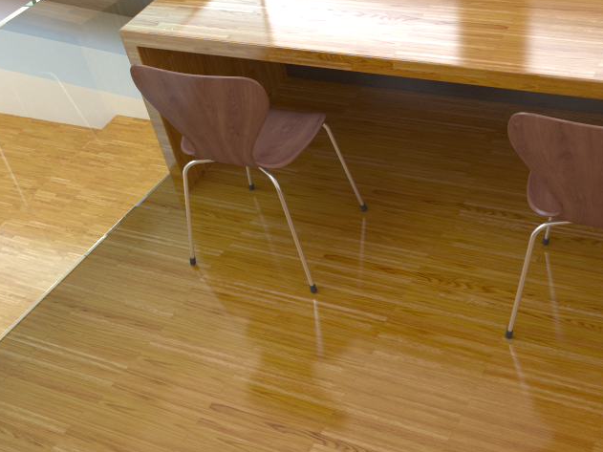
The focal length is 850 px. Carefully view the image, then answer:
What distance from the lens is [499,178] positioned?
261 cm

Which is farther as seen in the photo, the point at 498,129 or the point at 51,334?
the point at 498,129

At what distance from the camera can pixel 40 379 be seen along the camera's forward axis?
234cm

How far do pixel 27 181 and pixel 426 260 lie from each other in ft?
3.75

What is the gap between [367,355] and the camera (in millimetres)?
2185

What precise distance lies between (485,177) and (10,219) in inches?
55.3

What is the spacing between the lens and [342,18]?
7.53ft

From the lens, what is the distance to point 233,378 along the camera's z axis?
7.25ft

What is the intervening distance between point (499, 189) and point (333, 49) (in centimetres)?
74

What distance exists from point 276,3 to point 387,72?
49cm

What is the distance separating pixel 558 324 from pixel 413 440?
497 millimetres

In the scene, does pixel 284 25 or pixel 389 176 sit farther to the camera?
pixel 389 176

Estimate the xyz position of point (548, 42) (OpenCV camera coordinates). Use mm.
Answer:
(600, -447, 2022)

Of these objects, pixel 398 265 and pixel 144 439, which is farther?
pixel 398 265

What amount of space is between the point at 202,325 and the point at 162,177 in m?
0.72

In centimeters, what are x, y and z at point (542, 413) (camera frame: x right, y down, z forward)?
(56, 44, 195)

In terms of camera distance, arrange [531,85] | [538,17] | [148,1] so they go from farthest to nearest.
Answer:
[148,1], [538,17], [531,85]

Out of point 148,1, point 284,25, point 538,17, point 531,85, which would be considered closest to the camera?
point 531,85

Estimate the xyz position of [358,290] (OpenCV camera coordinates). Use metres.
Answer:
(0.16, 0.18, 2.36)

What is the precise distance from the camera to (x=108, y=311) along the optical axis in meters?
2.49

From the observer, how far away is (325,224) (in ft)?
8.53

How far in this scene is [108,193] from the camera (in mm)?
2704

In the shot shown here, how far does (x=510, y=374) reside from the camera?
205cm
